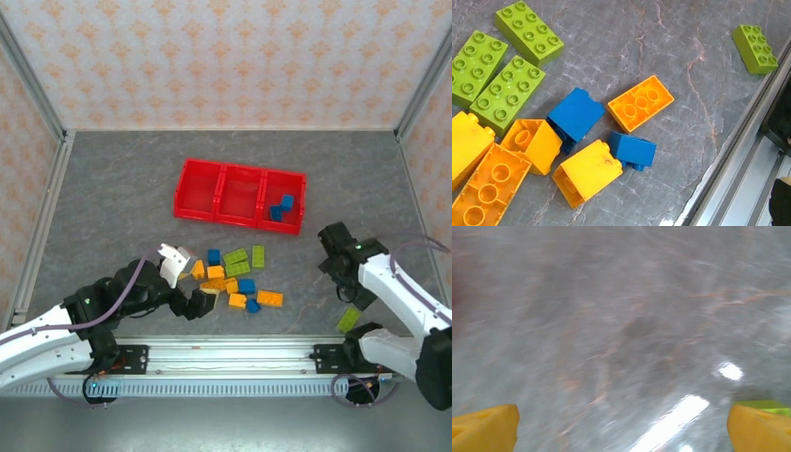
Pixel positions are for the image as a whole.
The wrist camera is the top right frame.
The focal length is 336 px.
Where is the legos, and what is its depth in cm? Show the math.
Pixel: (506, 91)
Opposite edges: (491, 82), (523, 105)
Span in the image = √((523 − 491)² + (105 − 82)²) = 39 px
Actual span ≈ 3.1 cm
Distance = focal length × actual span / span in the image = 336 × 3.1 / 39 = 26.7 cm
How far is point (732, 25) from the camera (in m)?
0.455
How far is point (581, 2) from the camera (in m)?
0.381
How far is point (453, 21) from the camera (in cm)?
31.1
